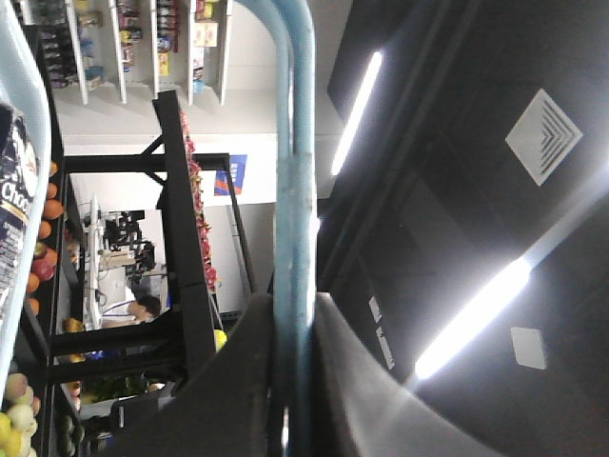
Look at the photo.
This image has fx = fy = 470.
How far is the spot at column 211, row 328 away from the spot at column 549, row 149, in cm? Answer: Just about 273.1 cm.
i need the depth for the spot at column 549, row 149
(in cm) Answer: It's roughly 325.5 cm from the lens.
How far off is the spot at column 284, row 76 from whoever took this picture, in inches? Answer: Its depth is about 4.0 in.
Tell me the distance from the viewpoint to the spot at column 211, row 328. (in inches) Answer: 64.4 in.
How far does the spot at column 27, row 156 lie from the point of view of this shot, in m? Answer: 0.282 m, roughly.
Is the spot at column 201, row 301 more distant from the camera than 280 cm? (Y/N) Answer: N
